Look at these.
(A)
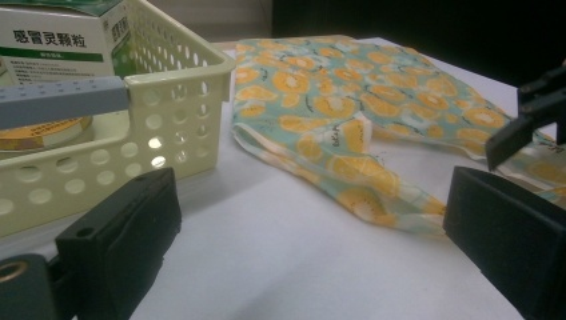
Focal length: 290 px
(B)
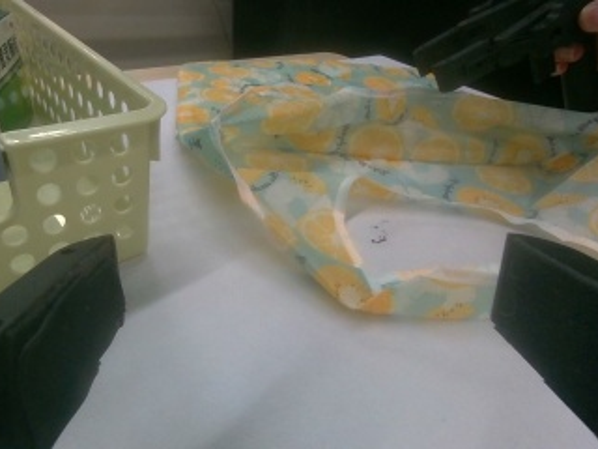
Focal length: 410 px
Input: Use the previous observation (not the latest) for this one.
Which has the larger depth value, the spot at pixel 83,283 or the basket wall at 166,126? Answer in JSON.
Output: {"estimate": "basket wall at 166,126"}
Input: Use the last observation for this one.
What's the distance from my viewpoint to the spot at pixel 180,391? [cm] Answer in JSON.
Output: {"estimate_cm": 15.6}
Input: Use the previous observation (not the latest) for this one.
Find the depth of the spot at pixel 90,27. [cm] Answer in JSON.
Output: {"estimate_cm": 22.6}
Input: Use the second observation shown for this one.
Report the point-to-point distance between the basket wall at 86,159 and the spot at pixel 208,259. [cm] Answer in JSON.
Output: {"estimate_cm": 8.6}
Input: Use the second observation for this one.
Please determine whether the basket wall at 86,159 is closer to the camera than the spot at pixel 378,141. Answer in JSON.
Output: {"estimate": true}
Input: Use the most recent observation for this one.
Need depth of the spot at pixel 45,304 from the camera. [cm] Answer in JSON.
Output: {"estimate_cm": 6.1}
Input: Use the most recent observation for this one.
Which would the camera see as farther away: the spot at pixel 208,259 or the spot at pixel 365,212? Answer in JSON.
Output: {"estimate": "spot at pixel 365,212"}
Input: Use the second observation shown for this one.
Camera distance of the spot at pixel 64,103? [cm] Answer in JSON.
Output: {"estimate_cm": 24.9}
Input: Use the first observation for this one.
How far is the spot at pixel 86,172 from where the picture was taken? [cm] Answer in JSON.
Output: {"estimate_cm": 15.7}
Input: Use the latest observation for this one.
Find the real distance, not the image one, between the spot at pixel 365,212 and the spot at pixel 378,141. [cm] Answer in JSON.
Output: {"estimate_cm": 8.3}
